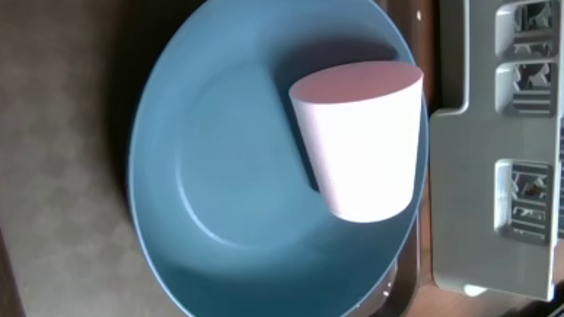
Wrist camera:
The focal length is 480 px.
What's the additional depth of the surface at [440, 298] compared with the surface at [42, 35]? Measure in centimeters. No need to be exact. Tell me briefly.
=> Something like 22 cm.
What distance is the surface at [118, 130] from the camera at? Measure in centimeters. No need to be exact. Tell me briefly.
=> Looks like 24 cm.
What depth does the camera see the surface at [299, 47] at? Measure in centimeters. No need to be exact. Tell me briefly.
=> That's 30 cm.
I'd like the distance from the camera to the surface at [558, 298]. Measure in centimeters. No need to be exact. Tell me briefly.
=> Maybe 58 cm.
